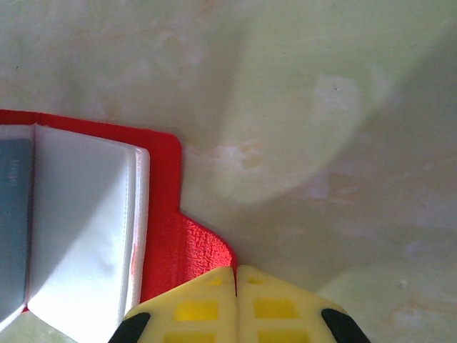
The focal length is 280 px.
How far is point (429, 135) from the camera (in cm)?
7.3
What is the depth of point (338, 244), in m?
0.084
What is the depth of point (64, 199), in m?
0.127
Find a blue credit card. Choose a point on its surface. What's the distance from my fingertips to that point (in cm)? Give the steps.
Where the fingertips would meet: at (235, 280), depth ≈ 9.3 cm
Blue credit card: at (16, 151), depth ≈ 12.6 cm
Ahead = object depth - fingertip depth = 12.6 - 9.3 = 3.3 cm
Right of the fingertips ≈ -10.0 cm
Down from the fingertips ≈ -4.6 cm
Straight-line distance = sqrt(ahead^2 + right^2 + down^2) = sqrt(3.3^2 + (-10.0)^2 + (-4.6)^2) = 11.5 cm
